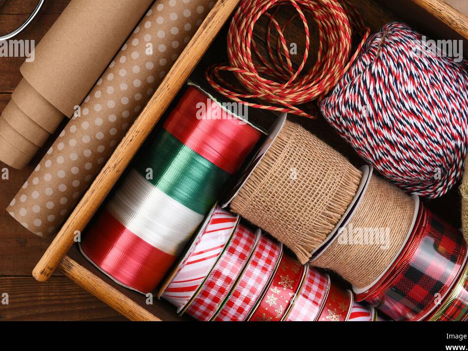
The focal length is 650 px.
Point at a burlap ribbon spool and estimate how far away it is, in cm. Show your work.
Pixel: (297, 191)
Edges: (277, 238), (320, 141)
Apparent size = sqrt((320 - 277)^2 + (238 - 141)^2) = 106 px
Physical size: about 8.2 cm
Depth = focal length * physical size / apparent size = 650 * 8.2 / 106 = 50.3 cm
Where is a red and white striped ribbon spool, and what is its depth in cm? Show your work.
Pixel: (200, 258)
Edges: (170, 302), (228, 212)
Apparent size = sqrt((228 - 170)^2 + (302 - 212)^2) = 107 px
Physical size: about 8.4 cm
Depth = focal length * physical size / apparent size = 650 * 8.4 / 107 = 51.0 cm
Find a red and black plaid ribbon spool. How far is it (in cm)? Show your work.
Pixel: (420, 270)
Edges: (388, 316), (452, 227)
Apparent size = sqrt((452 - 388)^2 + (316 - 227)^2) = 110 px
Physical size: about 8.7 cm
Depth = focal length * physical size / apparent size = 650 * 8.7 / 110 = 51.4 cm
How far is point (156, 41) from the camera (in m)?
0.495
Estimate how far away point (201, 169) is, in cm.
49.6
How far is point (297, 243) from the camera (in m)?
0.512
